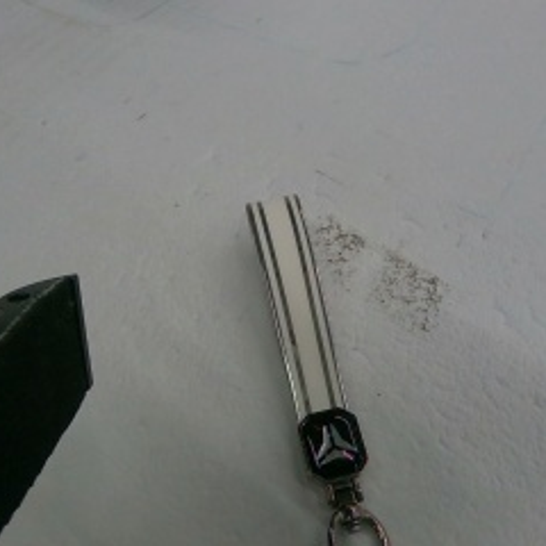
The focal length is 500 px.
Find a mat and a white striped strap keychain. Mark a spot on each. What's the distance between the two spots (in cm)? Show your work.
Mat: at (69, 137), depth: about 20.9 cm
White striped strap keychain: at (294, 312), depth: about 14.5 cm
Difference across the image: about 11.5 cm
Depth difference = 20.9 - 14.5 = 6.4 cm
Straight-line distance = sqrt(difference across the image^2 + depth difference^2) = sqrt(11.5^2 + 6.4^2) = 13.2 cm
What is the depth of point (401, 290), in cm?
16.1
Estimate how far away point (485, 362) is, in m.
0.15
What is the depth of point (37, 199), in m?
0.19
